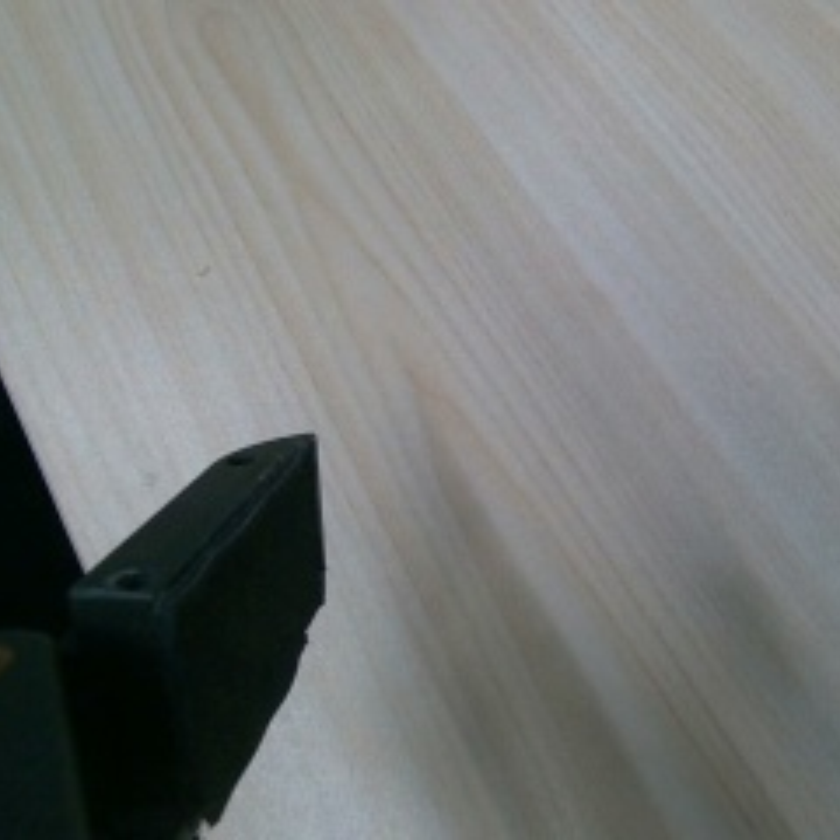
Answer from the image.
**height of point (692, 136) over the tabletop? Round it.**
Its height is 0 centimetres.

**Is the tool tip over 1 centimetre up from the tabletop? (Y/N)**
Y

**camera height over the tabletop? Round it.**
The camera is at 14 centimetres.

